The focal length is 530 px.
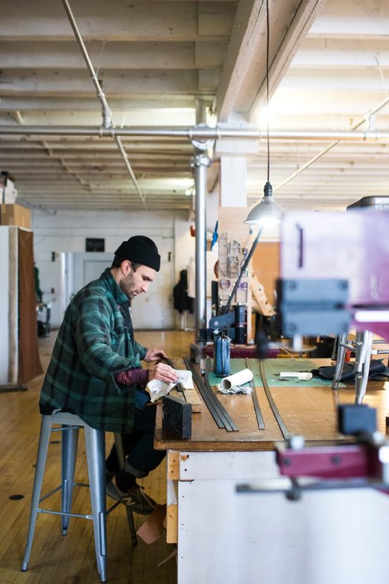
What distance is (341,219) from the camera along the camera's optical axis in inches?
39.5

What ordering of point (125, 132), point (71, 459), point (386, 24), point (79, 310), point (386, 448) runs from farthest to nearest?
point (125, 132) → point (386, 24) → point (71, 459) → point (79, 310) → point (386, 448)

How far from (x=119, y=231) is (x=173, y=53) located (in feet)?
29.9

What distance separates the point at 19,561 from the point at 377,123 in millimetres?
5570

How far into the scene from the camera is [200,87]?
4.83 m

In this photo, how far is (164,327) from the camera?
13.6m

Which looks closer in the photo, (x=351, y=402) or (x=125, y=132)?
(x=351, y=402)

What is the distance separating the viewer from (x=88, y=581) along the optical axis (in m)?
2.44

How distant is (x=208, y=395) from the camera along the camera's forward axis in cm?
244

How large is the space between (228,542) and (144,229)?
38.8 feet

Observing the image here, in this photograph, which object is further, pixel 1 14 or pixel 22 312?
pixel 22 312

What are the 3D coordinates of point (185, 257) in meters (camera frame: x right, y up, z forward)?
(-0.22, 0.87, 13.27)

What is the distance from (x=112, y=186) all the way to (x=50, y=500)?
7.48m

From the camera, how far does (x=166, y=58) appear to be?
4.32 meters

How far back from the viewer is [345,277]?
101cm

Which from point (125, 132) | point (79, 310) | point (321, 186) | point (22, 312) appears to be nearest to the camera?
point (79, 310)

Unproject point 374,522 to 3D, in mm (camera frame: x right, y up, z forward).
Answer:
(624, -801, 1851)

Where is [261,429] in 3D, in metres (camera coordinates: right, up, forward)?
(0.24, -0.49, 1.90)

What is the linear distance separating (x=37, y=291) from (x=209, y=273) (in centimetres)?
422

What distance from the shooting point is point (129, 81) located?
4.86 m

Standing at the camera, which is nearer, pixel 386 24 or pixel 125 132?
pixel 386 24

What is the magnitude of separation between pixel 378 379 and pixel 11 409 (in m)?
3.90

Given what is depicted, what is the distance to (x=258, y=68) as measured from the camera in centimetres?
426
